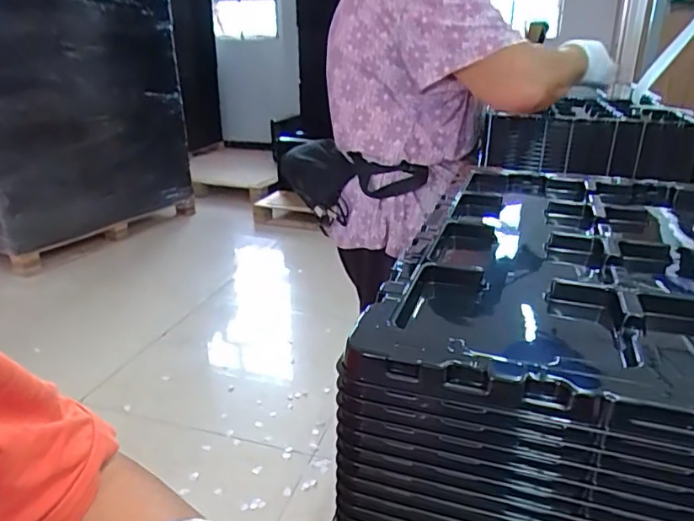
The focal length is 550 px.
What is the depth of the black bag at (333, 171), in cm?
102.9
